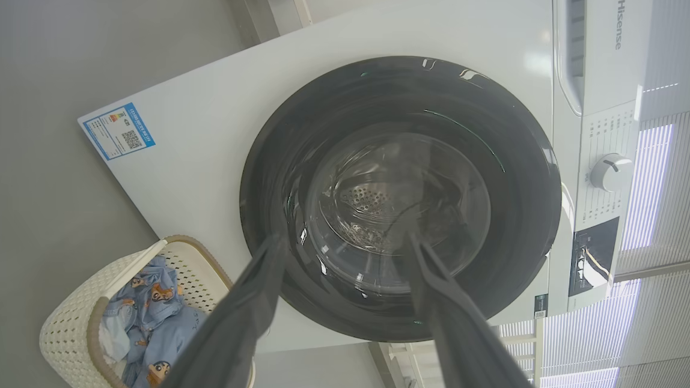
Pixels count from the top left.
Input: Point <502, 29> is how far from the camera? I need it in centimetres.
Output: 33.1 centimetres
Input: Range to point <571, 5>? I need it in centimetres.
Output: 32.2 centimetres
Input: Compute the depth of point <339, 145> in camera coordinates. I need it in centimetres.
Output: 41.2 centimetres
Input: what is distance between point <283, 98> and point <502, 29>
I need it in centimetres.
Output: 27.6 centimetres
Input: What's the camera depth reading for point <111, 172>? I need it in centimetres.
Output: 51.2 centimetres
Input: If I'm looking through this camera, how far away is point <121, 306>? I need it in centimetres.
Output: 42.9 centimetres
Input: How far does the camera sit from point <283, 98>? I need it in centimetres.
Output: 39.3 centimetres
